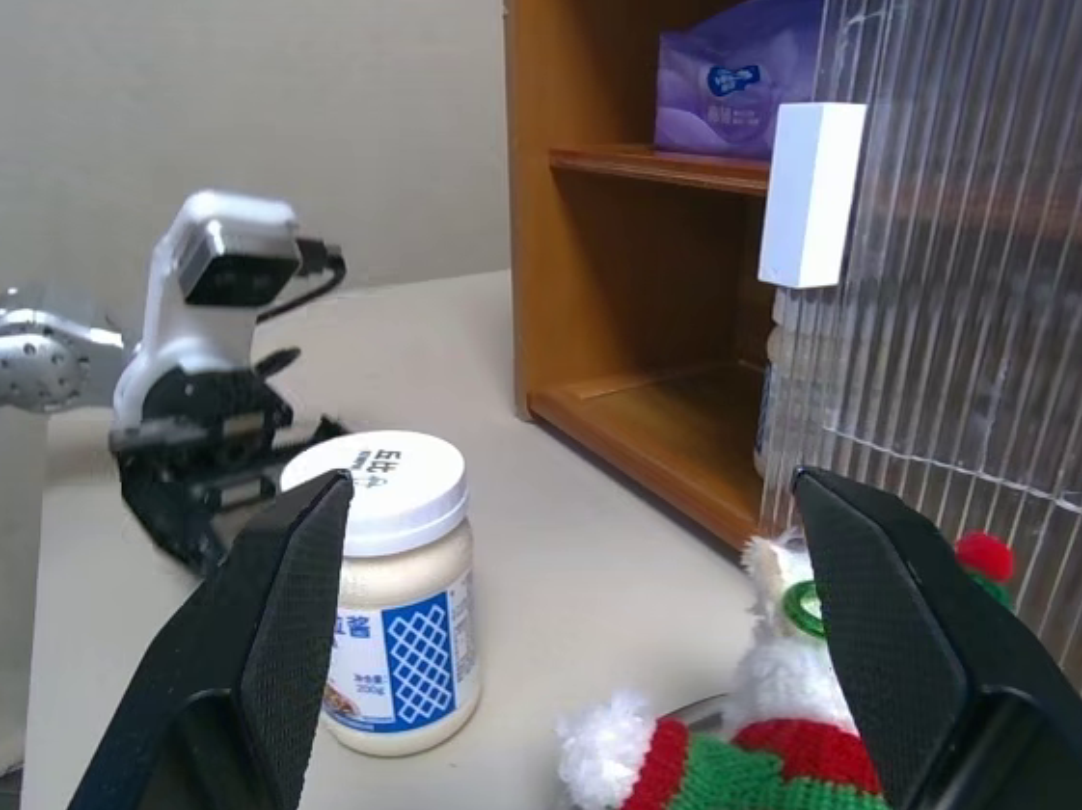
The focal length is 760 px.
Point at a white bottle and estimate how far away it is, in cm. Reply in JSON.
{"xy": [404, 662], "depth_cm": 23.5}
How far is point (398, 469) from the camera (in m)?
0.237
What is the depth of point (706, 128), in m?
0.361
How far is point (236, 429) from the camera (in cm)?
31.1
